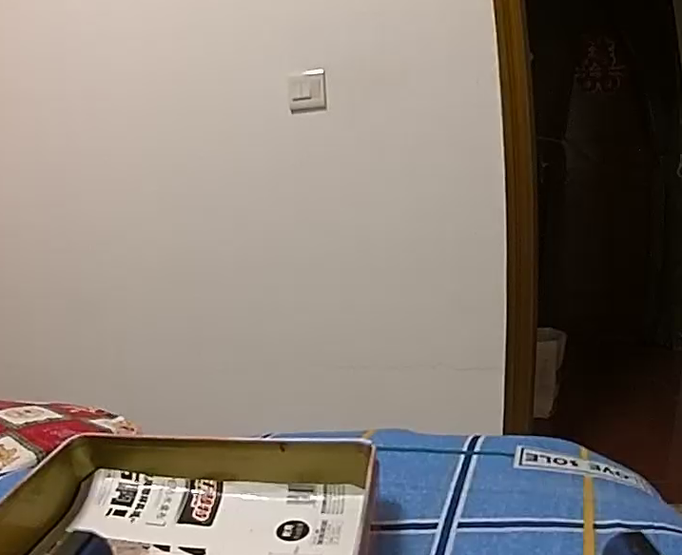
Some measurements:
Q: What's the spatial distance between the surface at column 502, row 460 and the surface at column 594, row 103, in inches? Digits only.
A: 107.0
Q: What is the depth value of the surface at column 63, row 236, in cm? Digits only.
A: 151.9
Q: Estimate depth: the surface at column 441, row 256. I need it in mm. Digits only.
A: 1331
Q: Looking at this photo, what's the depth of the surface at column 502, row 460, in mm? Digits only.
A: 357
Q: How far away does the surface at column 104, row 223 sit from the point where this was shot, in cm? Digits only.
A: 148.9
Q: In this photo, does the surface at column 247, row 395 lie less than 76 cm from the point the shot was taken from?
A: no
